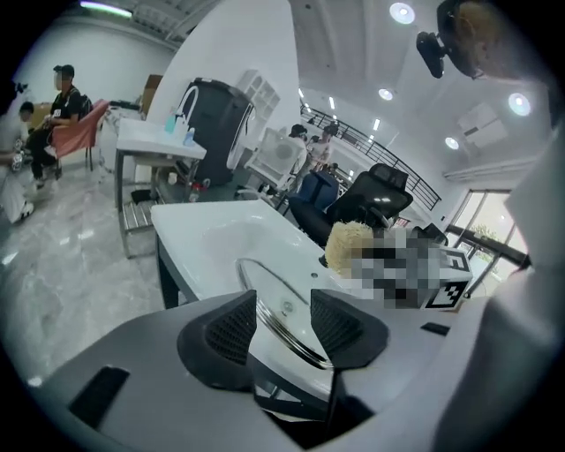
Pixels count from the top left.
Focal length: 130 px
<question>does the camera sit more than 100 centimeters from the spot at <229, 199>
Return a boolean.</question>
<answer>True</answer>
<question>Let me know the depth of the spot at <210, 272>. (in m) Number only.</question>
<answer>0.201</answer>
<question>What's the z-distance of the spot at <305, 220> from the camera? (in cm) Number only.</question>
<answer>78.3</answer>
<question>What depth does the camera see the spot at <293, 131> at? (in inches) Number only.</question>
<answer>57.1</answer>
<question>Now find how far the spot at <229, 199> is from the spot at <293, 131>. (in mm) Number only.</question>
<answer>1116</answer>
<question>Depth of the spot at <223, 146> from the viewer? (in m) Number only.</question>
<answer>1.173</answer>
